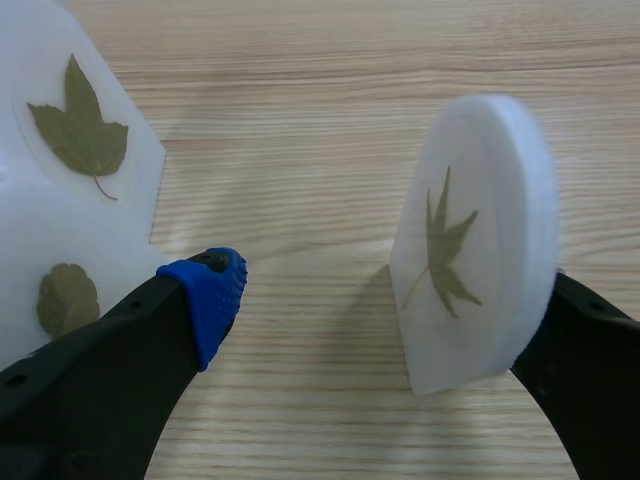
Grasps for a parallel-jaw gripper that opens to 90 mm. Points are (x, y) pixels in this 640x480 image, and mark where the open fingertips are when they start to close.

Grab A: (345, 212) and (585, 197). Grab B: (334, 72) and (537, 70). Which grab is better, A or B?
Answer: A

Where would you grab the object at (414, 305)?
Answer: [[393, 115], [559, 418]]

